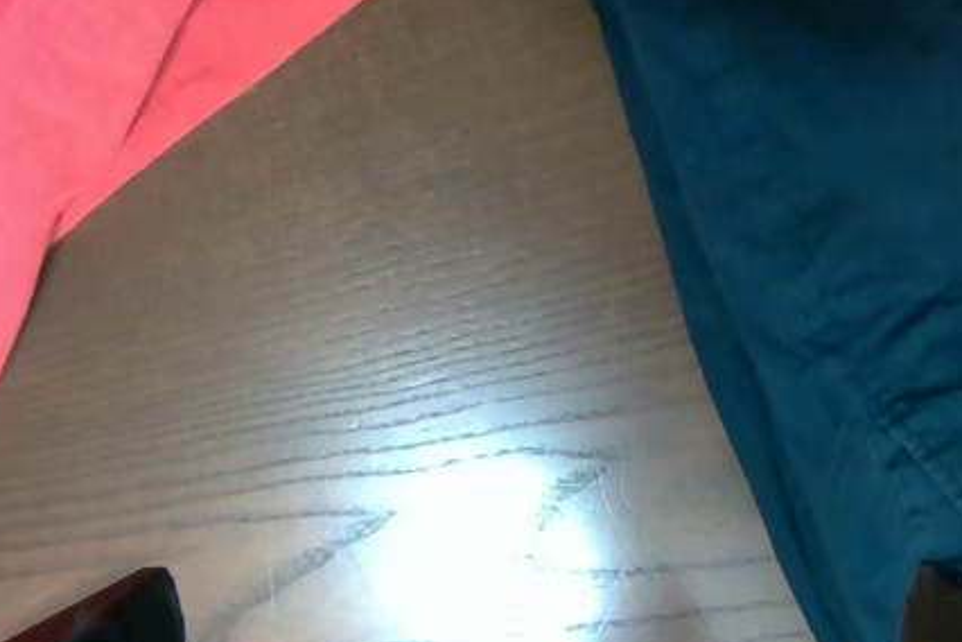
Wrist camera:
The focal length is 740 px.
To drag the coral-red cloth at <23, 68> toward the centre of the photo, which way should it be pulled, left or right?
right

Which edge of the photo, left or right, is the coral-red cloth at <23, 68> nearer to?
left

